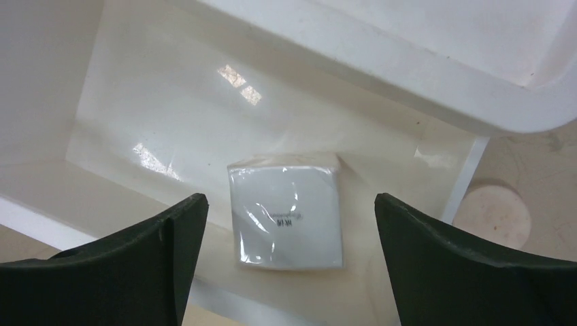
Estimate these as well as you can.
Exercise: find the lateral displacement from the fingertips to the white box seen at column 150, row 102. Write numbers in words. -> Left four inches.
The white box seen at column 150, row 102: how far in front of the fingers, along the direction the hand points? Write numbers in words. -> Three inches.
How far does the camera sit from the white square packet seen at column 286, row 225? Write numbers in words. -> Six inches.
